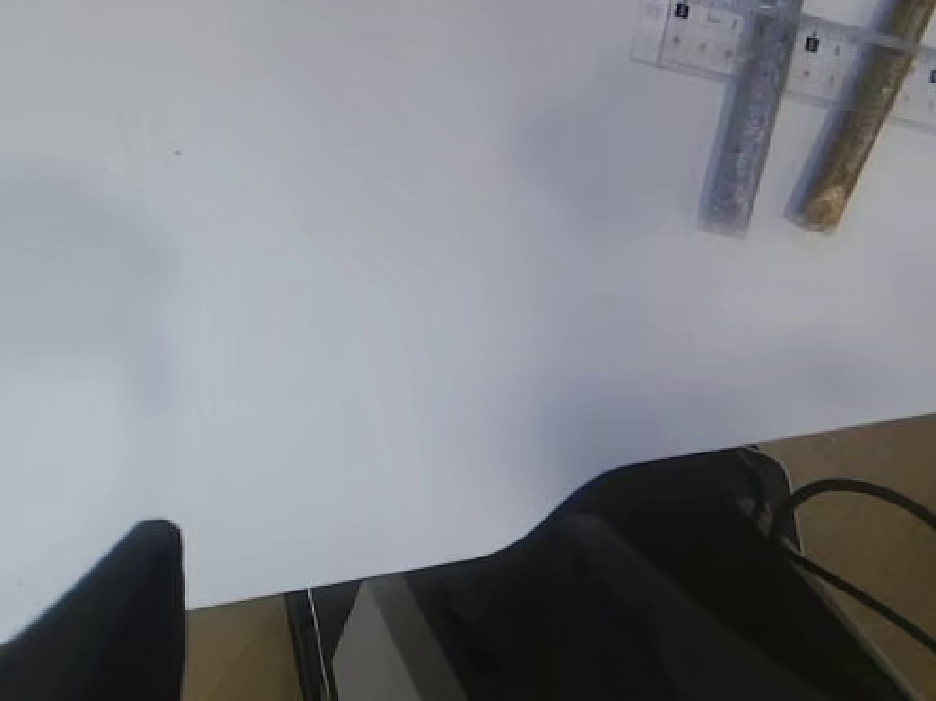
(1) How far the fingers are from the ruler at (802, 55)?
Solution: Around 30.5 cm.
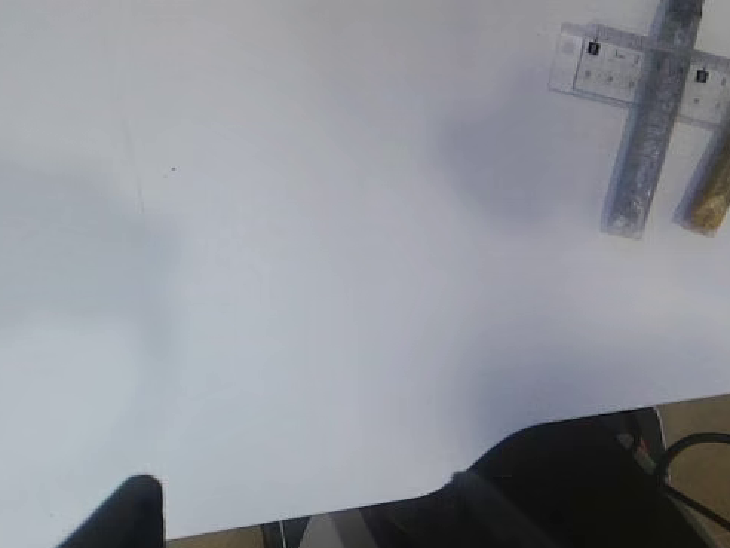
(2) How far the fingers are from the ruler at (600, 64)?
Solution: Around 28.7 cm.
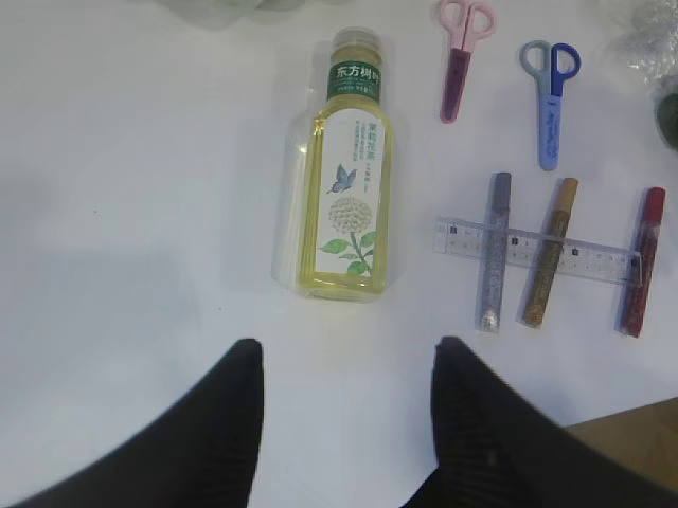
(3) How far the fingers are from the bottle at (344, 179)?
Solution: Around 23.9 cm.
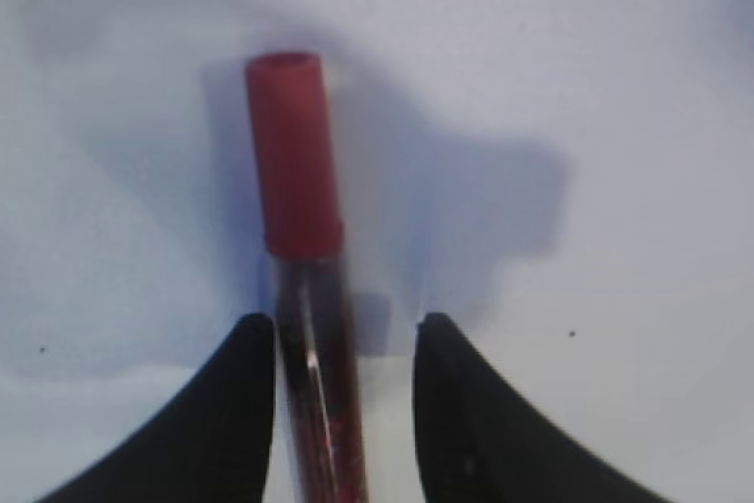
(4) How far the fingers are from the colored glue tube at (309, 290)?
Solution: Around 1.9 cm.
